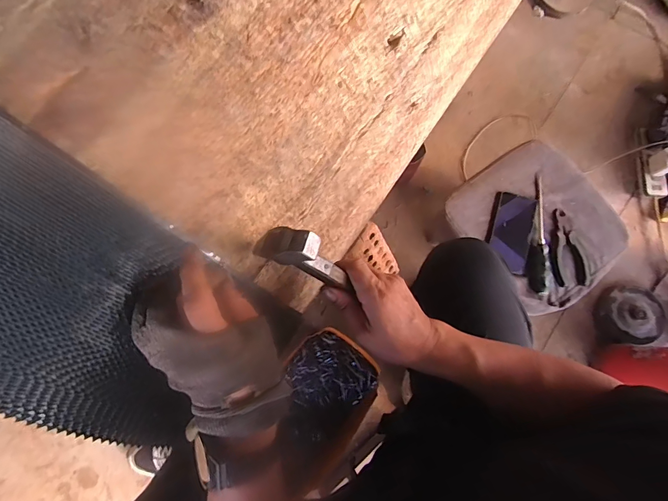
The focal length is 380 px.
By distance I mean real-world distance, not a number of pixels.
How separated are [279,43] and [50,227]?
249mm

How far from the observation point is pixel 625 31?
102.8 centimetres

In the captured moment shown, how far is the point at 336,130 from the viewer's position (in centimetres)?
41.0

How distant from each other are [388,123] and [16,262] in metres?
0.388

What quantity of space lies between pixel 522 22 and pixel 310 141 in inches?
37.98

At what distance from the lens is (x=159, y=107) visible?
0.320 m

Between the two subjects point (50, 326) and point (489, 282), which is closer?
point (50, 326)

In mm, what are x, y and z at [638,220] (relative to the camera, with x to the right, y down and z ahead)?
(779, -76, 975)

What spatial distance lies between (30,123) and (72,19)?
9.0 centimetres

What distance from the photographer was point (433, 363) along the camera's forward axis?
397mm

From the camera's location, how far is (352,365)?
52.1cm

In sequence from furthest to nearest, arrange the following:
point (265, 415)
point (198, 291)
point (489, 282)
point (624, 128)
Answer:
point (624, 128), point (489, 282), point (265, 415), point (198, 291)

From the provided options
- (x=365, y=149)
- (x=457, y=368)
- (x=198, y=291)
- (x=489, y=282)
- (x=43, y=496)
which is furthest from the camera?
(x=43, y=496)

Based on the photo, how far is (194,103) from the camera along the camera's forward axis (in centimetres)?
33.1

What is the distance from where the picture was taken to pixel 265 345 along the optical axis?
32.0cm

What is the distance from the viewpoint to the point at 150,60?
315mm

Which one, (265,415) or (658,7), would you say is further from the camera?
(658,7)

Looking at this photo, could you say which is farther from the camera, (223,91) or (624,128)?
(624,128)

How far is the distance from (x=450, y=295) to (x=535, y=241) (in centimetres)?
29.9

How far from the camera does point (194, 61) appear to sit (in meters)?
0.327

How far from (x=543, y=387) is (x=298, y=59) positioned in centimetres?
41.3

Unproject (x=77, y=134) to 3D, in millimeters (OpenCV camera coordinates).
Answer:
(-201, -91, 300)

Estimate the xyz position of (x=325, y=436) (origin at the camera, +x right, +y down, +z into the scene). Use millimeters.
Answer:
(-11, 245, 503)
